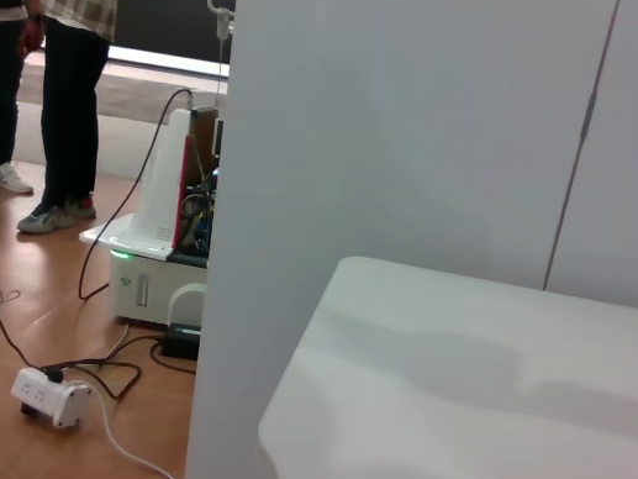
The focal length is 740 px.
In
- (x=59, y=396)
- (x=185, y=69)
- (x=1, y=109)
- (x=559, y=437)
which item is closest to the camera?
(x=559, y=437)

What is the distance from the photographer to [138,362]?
6.479 ft

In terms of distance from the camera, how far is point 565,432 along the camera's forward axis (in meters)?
0.483

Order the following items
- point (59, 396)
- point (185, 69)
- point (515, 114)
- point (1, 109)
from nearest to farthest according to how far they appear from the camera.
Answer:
point (515, 114)
point (59, 396)
point (1, 109)
point (185, 69)

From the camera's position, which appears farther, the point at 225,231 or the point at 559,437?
the point at 225,231

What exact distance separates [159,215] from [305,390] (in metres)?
1.716

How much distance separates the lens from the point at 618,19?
0.676m

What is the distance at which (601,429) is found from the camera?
49.4 cm

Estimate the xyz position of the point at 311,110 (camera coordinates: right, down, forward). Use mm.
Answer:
(-8, -133, 769)

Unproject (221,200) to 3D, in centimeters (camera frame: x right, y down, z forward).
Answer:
(-10.9, -4.4, 83.5)

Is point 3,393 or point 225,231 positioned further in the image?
point 3,393

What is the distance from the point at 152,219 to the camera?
83.93 inches

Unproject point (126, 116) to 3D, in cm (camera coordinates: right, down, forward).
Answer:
(-114.9, -73.4, 446.1)

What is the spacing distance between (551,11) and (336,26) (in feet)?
0.660

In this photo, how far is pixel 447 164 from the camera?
74.9 cm

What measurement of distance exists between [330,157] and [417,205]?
0.341 feet

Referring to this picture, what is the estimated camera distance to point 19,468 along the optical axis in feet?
4.949

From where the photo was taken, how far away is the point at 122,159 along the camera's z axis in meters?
3.774

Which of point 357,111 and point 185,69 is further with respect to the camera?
point 185,69

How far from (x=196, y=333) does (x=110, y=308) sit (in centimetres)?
29.2

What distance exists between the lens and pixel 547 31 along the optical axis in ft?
2.270

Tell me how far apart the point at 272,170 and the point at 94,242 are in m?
1.526

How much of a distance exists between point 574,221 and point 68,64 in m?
2.209
